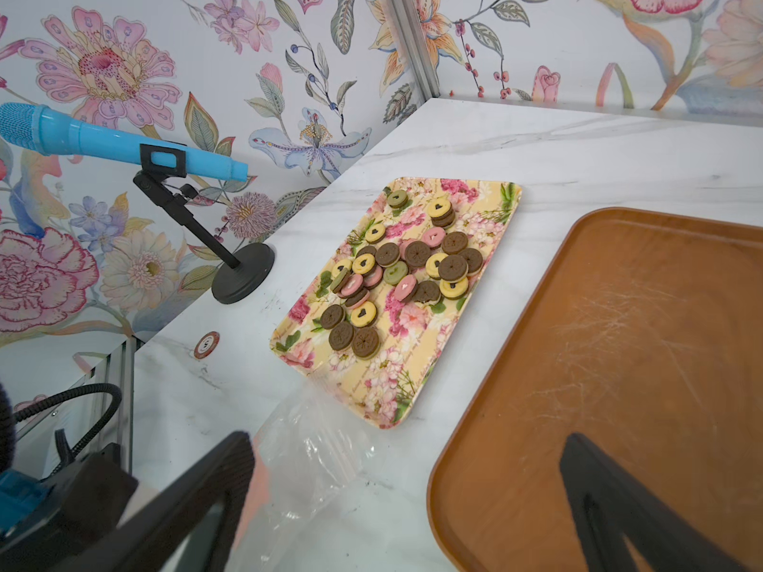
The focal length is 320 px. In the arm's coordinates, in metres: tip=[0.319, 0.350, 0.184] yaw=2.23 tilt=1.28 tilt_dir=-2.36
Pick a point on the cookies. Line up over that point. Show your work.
Cookies: pixel (402, 269)
Spot straight below the gripper: (505, 543)
Error right in the picture ≈ -0.066 m
Error up in the picture ≈ 0.237 m
Picture right, in the arm's axes = (cos(yaw), sin(yaw)) = (cos(2.23), sin(2.23)) = (-0.612, 0.790)
Picture up, in the arm's axes = (-sin(yaw), cos(yaw)) = (-0.790, -0.612)
Move = error right × picture right + error up × picture up = -0.066 × (-0.612, 0.790) + 0.237 × (-0.790, -0.612) = (-0.147, -0.197) m
Target = tip + move = (0.319, 0.350) + (-0.147, -0.197) = (0.172, 0.153) m
Distance to move = √((-0.147)² + (-0.197)²) = 0.246 m
Lined up to begin with (within 0.02 m)? 0.246 ≥ 0.02, so no
